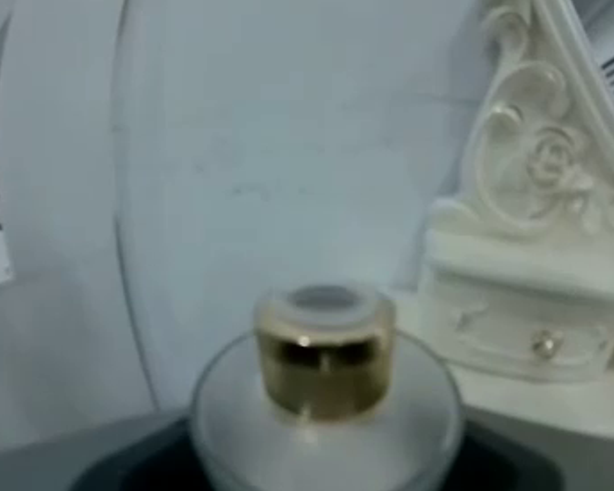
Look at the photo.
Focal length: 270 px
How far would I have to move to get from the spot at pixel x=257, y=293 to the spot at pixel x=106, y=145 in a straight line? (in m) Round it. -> 0.47 m.
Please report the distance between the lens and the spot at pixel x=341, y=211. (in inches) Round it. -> 15 in.
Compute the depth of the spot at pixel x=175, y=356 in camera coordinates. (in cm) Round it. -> 58 cm.
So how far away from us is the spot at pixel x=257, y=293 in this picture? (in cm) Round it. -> 45 cm.
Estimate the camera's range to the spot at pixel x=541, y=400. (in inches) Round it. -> 6 in.
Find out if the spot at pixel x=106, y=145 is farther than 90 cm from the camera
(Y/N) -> N.
